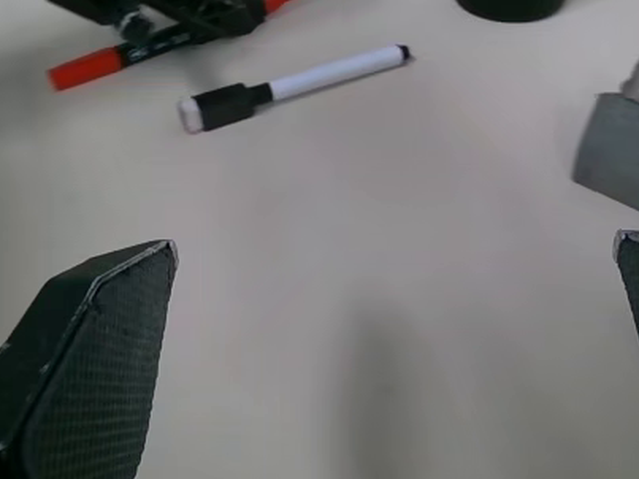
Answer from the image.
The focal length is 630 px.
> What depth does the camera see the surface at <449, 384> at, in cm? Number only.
17.5
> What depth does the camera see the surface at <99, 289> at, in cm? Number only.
7.3
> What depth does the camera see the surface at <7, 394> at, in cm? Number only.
6.0
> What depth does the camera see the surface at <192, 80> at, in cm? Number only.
29.4
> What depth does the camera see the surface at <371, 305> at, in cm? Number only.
19.6
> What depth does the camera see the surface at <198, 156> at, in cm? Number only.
25.5
